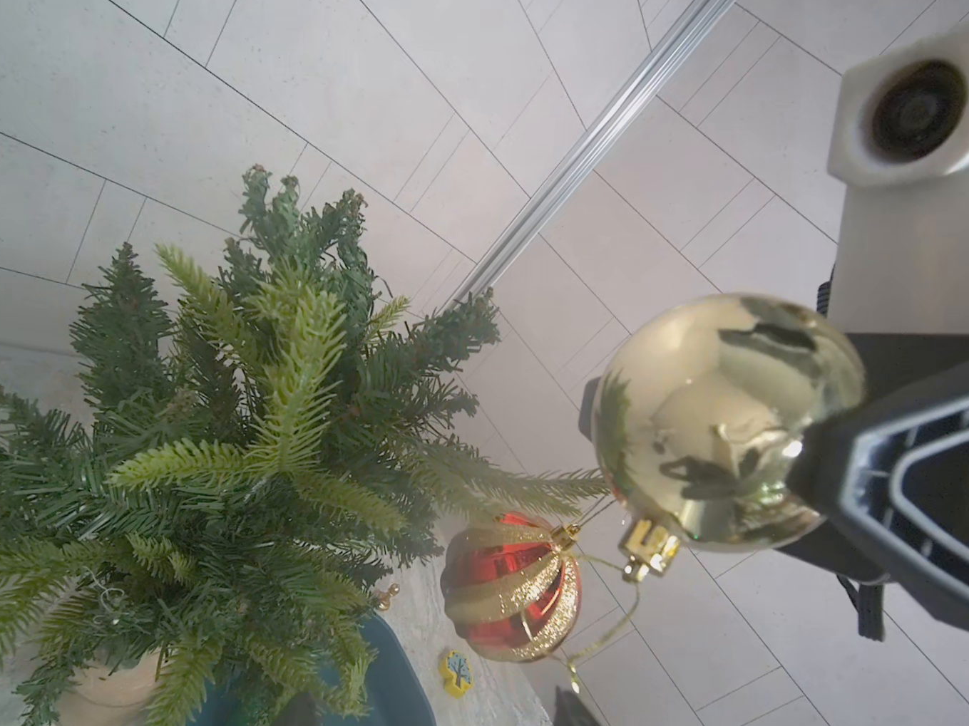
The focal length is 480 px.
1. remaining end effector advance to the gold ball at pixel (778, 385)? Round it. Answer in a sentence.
Projected onto the approach axis, the distance from the fingertips to the gold ball at pixel (778, 385) comes to 0.03 m.
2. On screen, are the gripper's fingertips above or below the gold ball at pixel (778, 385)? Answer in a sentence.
In the frame, the gripper's fingertips are below the gold ball at pixel (778, 385).
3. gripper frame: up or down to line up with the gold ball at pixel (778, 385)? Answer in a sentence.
In the gripper's frame, the vertical direction toward the gold ball at pixel (778, 385) is up.
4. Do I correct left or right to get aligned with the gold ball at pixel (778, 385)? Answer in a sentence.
In the photo, the gold ball at pixel (778, 385) is found to the right of the gripper.
